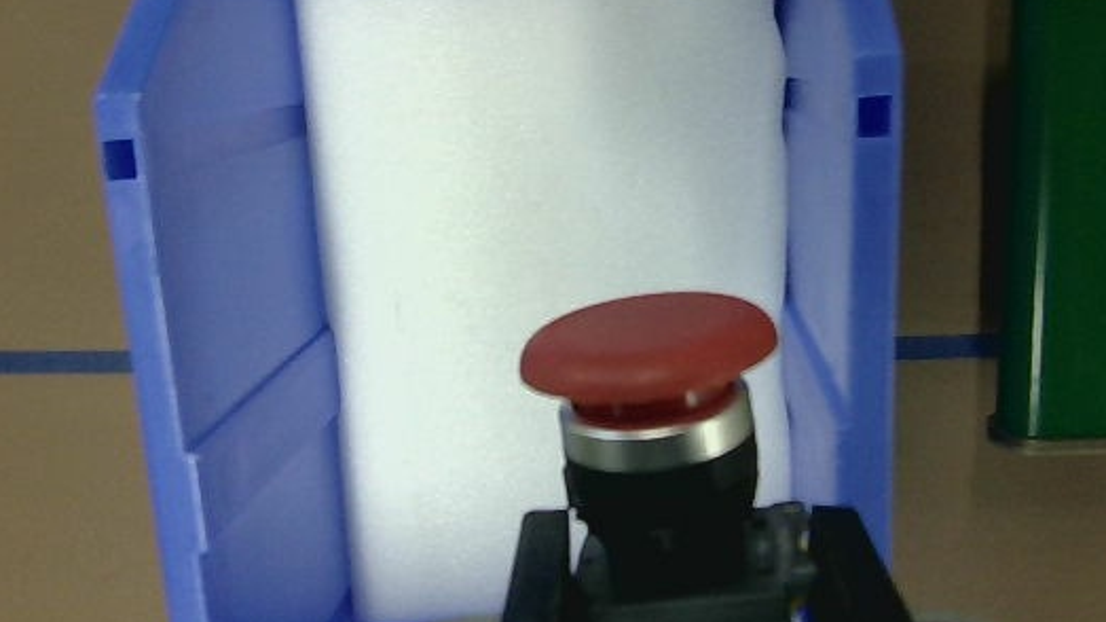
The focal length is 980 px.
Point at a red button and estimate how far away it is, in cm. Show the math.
Position in the image: (648, 348)
Edges: (521, 359), (766, 359)
Size in the image = 766 - 521 = 245 px
Actual size: about 3.4 cm
Distance from the camera = focal length * actual size / size in the image = 980 * 3.4 / 245 = 13.6 cm
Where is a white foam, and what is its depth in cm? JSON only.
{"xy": [538, 125], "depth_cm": 35.2}
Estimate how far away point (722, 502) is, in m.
0.14
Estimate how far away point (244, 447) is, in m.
0.30
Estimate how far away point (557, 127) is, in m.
0.35
